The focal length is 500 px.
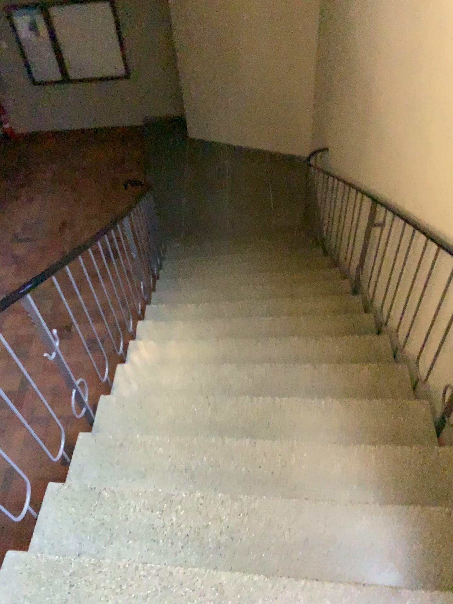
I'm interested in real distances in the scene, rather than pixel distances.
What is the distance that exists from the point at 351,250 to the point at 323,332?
1.14m

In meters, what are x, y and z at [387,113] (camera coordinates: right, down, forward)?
(1.01, -1.14, 3.13)

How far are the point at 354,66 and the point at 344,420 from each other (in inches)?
114

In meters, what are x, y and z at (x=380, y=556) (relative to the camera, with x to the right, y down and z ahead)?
(0.51, 0.86, 1.65)

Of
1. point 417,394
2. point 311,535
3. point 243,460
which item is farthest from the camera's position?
point 417,394

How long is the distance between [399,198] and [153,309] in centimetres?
190

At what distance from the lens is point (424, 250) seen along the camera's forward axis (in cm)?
254

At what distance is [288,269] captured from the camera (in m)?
4.40

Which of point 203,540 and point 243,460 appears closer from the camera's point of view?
point 203,540

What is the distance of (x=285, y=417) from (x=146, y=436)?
0.65 m

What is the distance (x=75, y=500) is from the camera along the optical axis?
190 centimetres

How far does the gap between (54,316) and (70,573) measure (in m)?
0.97

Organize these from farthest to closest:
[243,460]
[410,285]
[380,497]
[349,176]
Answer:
[349,176], [410,285], [243,460], [380,497]

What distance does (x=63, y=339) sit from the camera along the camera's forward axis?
215 centimetres

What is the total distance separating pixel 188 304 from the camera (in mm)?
3830

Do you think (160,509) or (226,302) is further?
(226,302)

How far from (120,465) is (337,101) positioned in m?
3.86

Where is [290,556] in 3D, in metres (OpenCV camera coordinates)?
(0.21, 0.86, 1.66)

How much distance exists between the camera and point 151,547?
5.59 ft

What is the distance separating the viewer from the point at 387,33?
3.00m

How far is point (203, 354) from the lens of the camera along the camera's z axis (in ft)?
9.96

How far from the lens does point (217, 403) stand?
8.22ft
